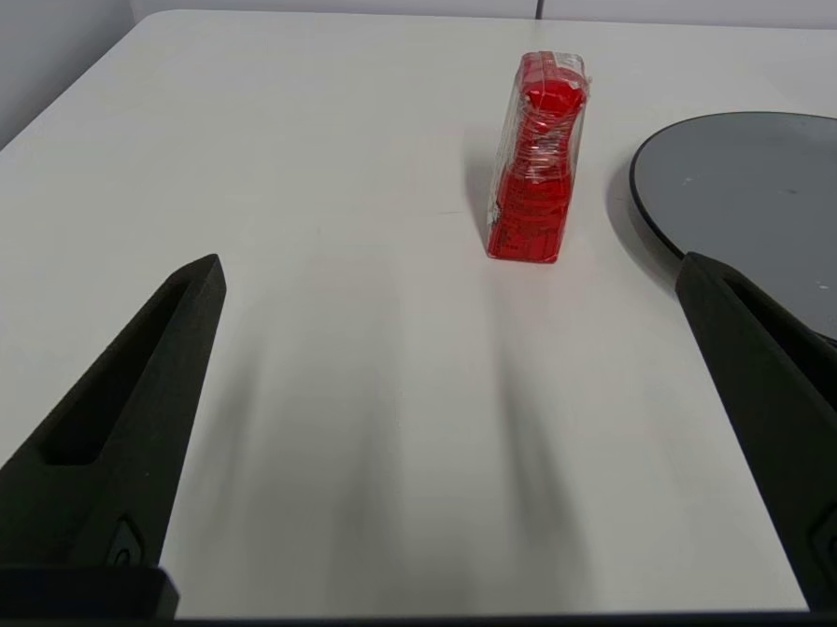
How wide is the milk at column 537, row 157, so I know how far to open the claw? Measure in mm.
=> 35 millimetres
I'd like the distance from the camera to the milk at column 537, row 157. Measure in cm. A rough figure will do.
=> 26 centimetres
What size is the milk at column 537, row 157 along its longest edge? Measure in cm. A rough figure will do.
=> 10 centimetres
